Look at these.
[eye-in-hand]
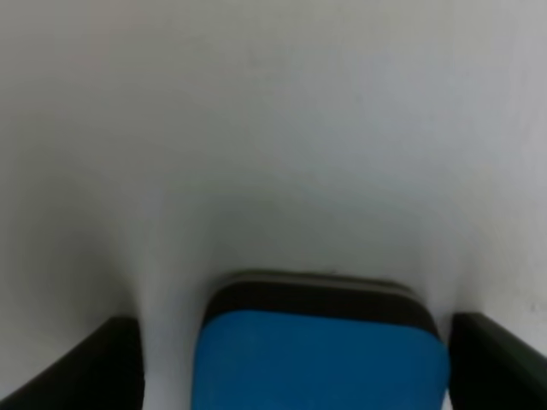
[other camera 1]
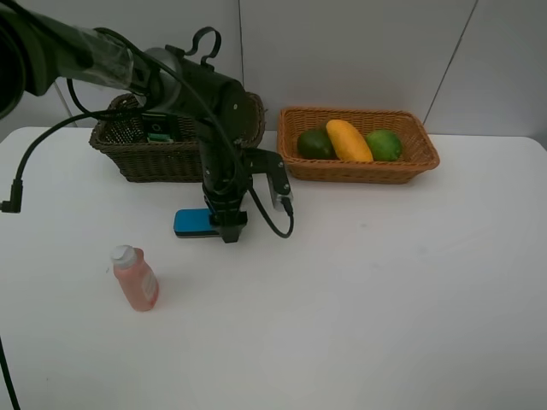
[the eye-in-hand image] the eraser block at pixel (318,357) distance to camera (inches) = 3.9
